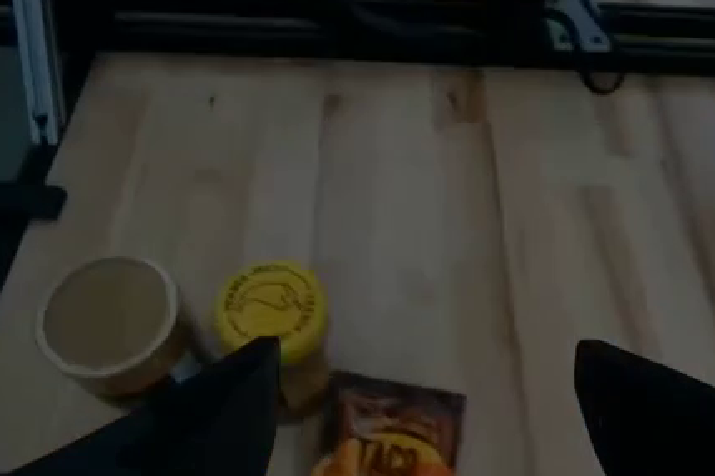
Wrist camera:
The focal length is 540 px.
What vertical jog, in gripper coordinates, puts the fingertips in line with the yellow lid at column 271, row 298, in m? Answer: 0.040 meters down
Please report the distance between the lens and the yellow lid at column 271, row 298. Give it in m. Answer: 0.234 meters
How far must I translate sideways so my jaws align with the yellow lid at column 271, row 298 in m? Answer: 0.059 meters left
